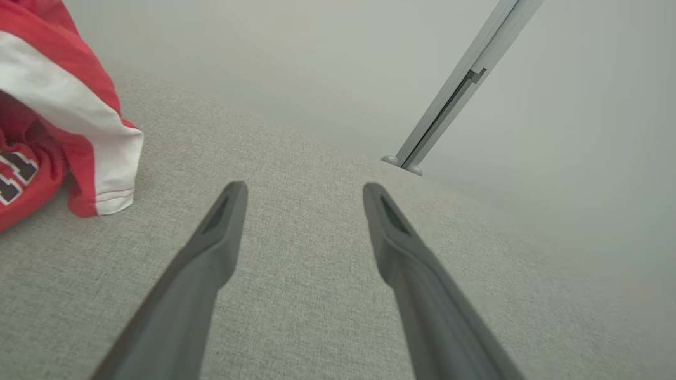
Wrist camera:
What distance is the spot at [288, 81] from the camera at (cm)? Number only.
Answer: 66.5
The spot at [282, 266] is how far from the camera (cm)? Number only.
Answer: 23.1
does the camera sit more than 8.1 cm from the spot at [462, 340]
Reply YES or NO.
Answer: NO.
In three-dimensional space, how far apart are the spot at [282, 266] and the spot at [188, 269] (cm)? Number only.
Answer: 16.6
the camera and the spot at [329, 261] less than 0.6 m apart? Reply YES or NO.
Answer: YES.
